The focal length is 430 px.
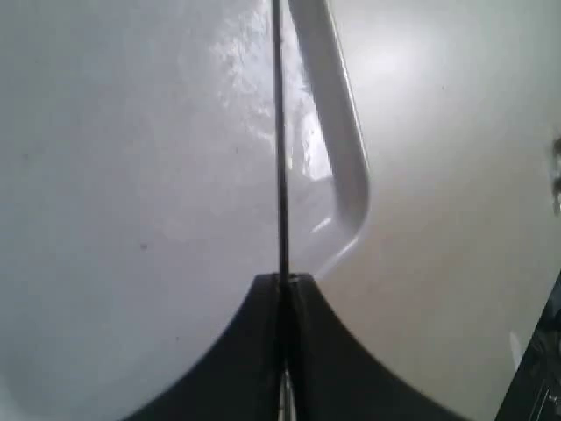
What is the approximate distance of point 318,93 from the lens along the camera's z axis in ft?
0.685

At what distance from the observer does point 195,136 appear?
15.9cm

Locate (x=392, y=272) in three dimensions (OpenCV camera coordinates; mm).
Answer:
(67, 48, 256)

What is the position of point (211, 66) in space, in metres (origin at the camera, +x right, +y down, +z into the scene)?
(-0.026, -0.048, 0.165)

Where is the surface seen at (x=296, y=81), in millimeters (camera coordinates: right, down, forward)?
(8, -51, 200)

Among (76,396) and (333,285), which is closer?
(76,396)

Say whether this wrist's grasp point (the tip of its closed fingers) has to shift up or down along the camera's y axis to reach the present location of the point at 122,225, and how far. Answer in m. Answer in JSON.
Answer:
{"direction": "up", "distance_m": 0.021}

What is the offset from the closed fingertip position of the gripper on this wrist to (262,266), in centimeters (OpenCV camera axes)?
(-0.9, 0.0, 6.1)

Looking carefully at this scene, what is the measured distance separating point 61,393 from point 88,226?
4.8 cm

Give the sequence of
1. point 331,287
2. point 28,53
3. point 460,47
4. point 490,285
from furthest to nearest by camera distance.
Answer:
1. point 490,285
2. point 460,47
3. point 331,287
4. point 28,53

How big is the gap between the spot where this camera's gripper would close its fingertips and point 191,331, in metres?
0.053

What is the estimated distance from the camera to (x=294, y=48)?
0.200 meters

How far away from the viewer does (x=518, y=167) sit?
0.418 meters

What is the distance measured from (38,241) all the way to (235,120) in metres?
0.083

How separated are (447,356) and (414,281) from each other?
0.075 m

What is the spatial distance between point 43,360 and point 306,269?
11.0 centimetres

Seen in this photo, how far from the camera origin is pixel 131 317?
14.0 cm

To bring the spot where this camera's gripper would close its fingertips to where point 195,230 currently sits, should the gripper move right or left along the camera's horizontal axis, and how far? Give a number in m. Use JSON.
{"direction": "left", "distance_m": 0.032}

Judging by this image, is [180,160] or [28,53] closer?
[28,53]

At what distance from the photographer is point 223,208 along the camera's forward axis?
0.167 m

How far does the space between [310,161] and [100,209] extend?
4.02 inches

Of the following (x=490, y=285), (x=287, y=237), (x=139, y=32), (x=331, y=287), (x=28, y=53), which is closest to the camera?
(x=28, y=53)

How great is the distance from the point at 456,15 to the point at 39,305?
331 millimetres

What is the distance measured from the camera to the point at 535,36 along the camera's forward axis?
46.6cm

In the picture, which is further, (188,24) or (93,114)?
(188,24)

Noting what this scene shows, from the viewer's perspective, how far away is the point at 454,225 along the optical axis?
12.49 inches

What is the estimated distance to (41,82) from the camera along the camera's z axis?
0.123m
